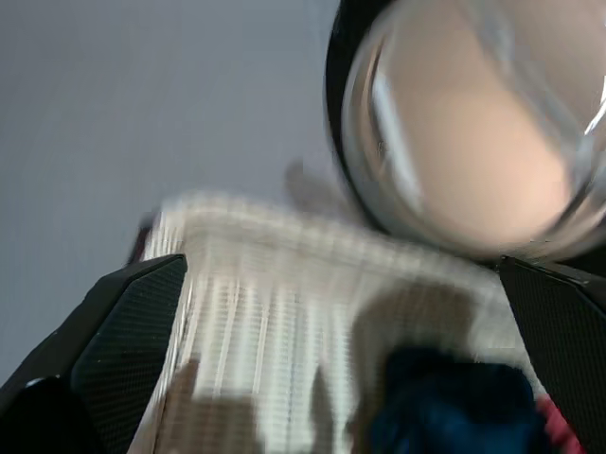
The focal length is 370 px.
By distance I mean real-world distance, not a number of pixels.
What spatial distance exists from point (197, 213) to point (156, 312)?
0.16m

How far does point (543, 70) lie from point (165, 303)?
31.5cm

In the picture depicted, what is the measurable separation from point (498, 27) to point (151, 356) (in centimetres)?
33.4

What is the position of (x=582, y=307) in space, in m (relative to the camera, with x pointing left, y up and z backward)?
(-0.057, -0.016, -0.076)

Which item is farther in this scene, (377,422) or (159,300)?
(377,422)

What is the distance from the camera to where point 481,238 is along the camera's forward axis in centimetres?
32.8

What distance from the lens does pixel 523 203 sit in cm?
30.6

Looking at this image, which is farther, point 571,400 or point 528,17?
point 528,17

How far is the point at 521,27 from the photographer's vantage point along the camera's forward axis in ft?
0.92

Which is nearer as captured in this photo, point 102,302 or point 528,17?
point 102,302

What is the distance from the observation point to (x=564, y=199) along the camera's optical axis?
291 millimetres

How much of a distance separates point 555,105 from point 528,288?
253 mm

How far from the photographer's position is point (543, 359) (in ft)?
0.29

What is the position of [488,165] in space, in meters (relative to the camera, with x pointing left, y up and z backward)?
(-0.156, 0.057, -0.316)

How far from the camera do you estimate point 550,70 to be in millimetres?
276

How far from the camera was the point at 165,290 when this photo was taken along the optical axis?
0.09 metres

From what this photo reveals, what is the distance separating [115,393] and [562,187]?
330 mm

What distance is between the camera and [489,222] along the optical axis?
32.3 cm

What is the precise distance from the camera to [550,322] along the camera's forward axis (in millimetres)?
87

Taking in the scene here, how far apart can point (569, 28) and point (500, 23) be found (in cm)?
4.7

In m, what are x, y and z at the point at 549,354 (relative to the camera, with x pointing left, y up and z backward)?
(-0.057, -0.029, -0.087)
